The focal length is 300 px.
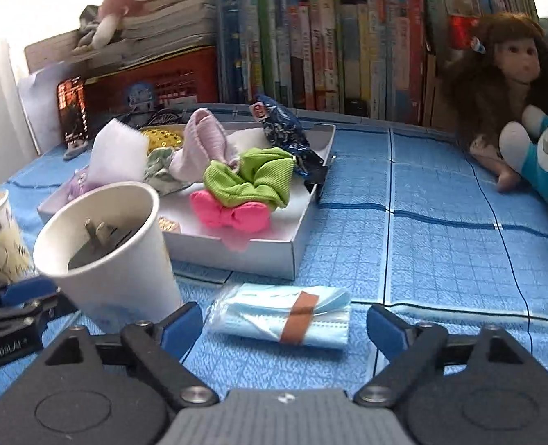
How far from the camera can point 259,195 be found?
22.7 cm

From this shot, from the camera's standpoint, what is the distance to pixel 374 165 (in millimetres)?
333

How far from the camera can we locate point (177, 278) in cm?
22.4

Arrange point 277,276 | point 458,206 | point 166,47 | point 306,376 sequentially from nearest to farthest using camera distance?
point 306,376, point 277,276, point 458,206, point 166,47

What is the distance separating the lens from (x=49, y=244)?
137 mm

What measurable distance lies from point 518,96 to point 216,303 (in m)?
0.436

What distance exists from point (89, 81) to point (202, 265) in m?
0.598

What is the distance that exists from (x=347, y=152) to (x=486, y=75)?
0.231 metres

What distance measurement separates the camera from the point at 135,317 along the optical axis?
0.141 m

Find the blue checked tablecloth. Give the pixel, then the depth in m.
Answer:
(433, 227), 0.245 m

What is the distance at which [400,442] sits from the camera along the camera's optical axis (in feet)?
0.126

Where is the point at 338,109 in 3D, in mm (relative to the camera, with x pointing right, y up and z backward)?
(117, 209, -525)

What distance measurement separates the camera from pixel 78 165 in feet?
1.475

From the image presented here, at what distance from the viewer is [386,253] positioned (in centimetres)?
22.0

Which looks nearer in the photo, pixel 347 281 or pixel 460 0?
pixel 347 281

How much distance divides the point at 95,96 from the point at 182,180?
1.702 ft

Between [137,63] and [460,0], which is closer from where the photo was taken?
[460,0]

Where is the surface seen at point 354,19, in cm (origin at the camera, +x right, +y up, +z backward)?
(13.2, 35.0, -42.5)
